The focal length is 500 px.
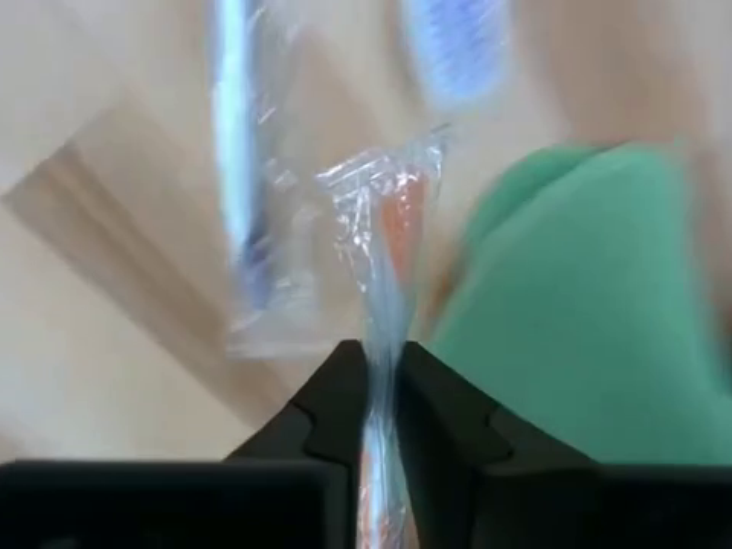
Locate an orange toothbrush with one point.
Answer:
(391, 229)

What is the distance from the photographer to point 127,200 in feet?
0.411

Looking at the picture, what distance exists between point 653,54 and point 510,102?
0.045 meters

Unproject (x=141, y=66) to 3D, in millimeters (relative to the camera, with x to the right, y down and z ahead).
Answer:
(-54, -50, 115)

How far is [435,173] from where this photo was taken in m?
0.143

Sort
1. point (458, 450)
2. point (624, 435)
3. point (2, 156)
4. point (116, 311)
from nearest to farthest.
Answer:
point (458, 450) → point (2, 156) → point (116, 311) → point (624, 435)

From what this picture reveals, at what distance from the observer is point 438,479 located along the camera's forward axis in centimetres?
7.4

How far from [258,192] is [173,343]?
5.3cm

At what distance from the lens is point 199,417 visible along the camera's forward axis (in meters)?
0.156

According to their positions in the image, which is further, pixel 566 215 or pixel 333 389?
pixel 566 215

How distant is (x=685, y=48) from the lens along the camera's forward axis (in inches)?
5.85

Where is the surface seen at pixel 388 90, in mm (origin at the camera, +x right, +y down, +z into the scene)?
(6, -48, 131)

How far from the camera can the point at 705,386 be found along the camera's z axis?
0.612 feet

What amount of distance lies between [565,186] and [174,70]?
0.373 ft

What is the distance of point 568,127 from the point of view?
0.488 ft

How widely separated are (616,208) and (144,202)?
0.457ft

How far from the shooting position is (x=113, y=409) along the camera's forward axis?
0.148 m
